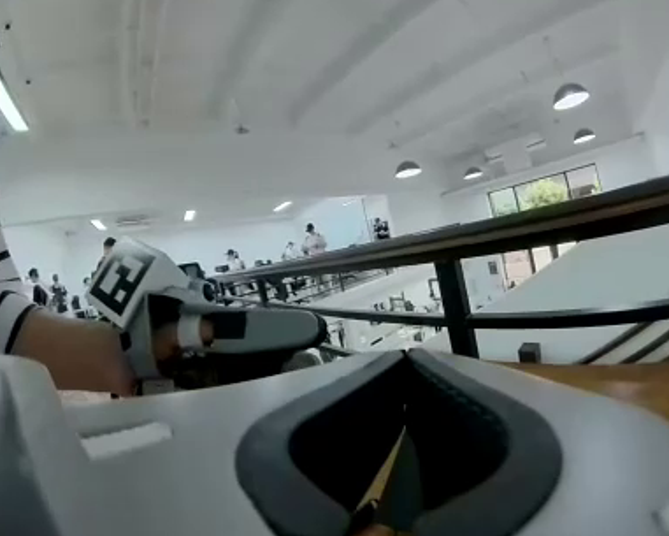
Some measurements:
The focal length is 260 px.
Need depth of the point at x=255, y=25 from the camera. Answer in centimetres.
286.8 centimetres.
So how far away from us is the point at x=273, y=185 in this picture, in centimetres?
609.7 centimetres.
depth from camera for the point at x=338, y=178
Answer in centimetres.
632.3 centimetres.
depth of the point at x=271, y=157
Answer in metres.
5.884 metres.
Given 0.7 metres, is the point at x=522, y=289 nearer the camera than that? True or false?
False.
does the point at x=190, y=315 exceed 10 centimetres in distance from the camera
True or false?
True.
